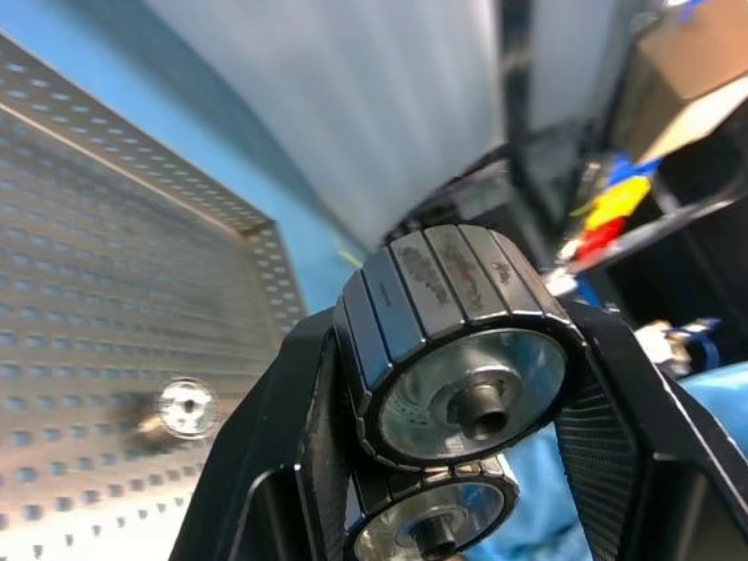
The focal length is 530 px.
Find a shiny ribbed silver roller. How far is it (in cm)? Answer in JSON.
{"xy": [456, 341], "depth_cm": 7.3}
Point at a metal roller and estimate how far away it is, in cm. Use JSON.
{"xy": [427, 515], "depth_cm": 9.1}
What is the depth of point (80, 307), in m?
0.277
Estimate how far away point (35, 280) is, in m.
0.256
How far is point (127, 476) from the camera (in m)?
0.258
